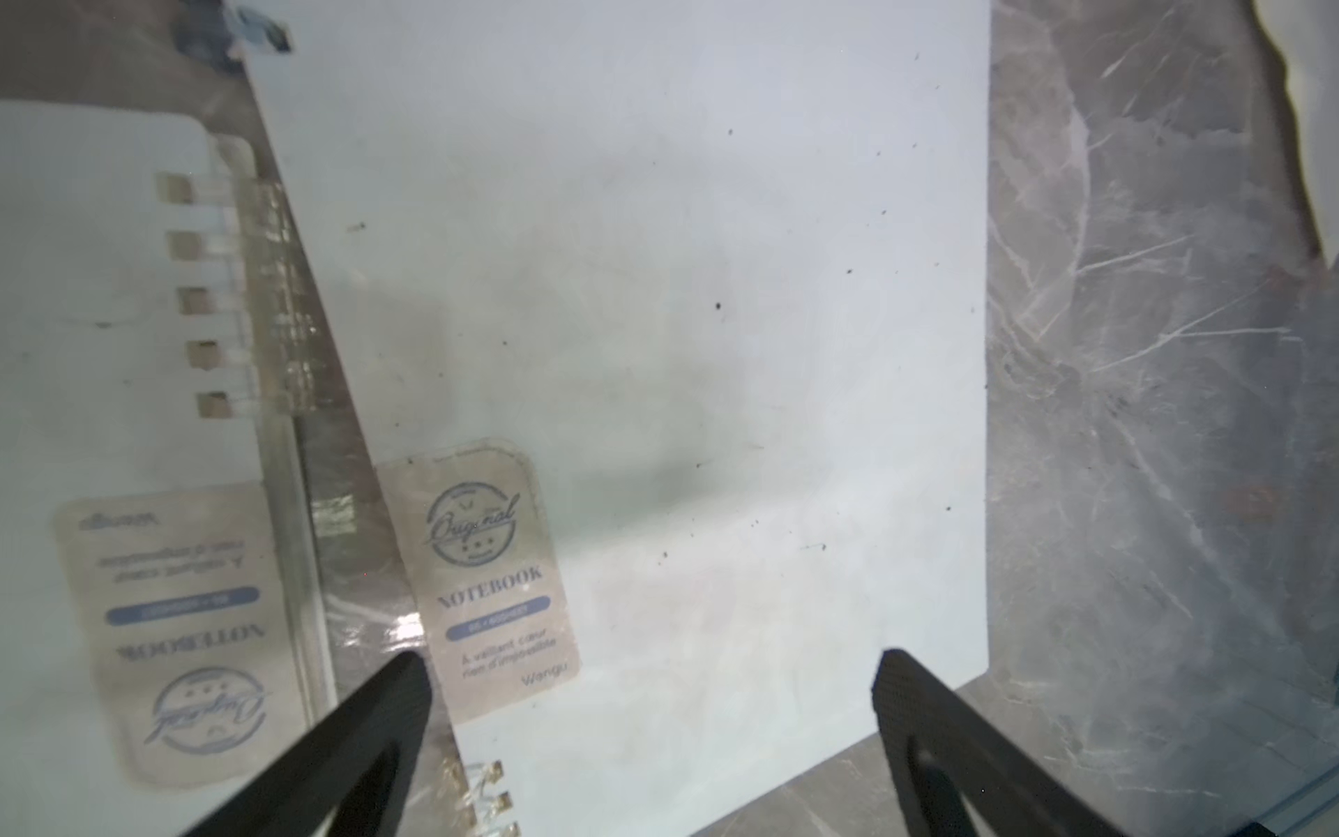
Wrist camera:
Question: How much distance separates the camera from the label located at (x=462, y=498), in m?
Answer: 0.119

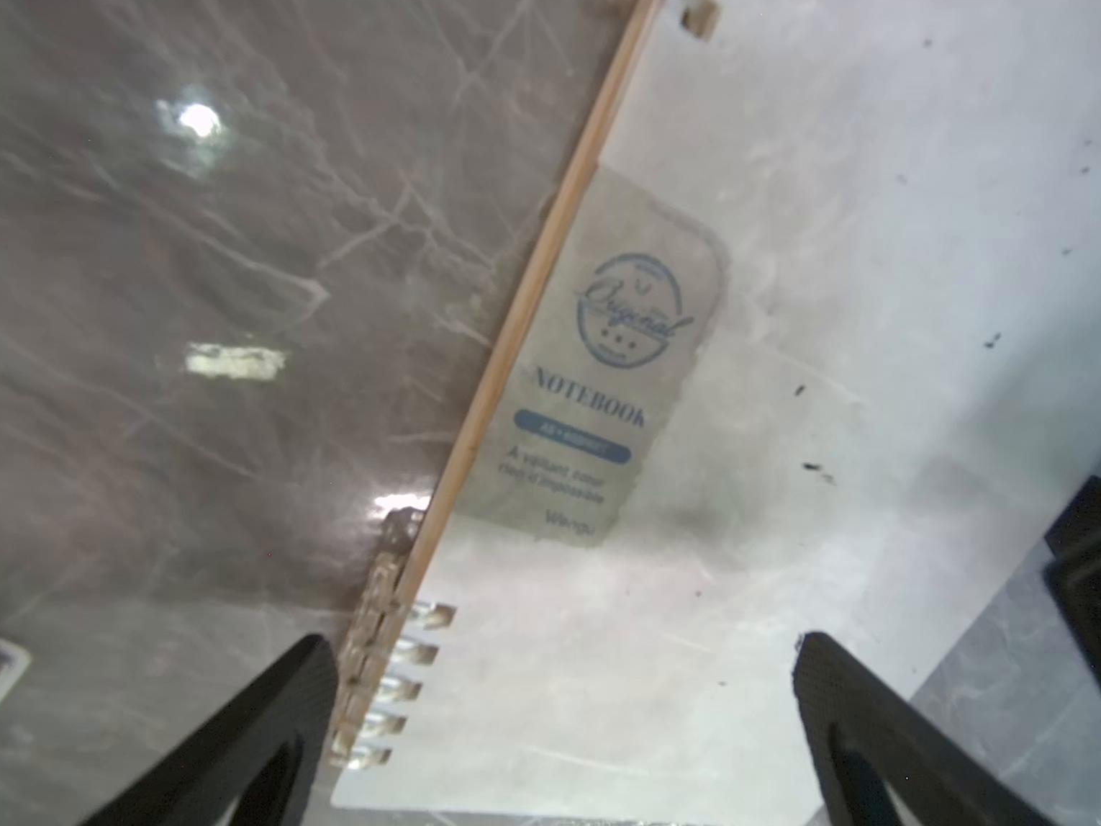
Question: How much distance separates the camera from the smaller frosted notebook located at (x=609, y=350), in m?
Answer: 0.097

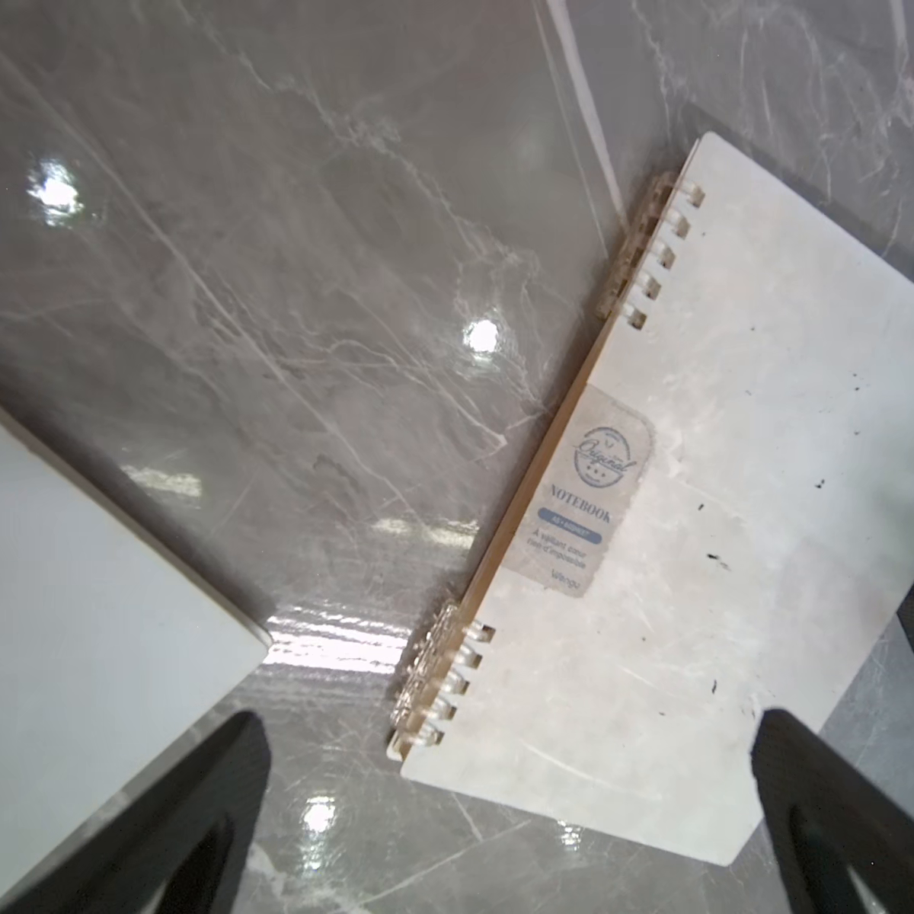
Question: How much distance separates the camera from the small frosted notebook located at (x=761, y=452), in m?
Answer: 0.179

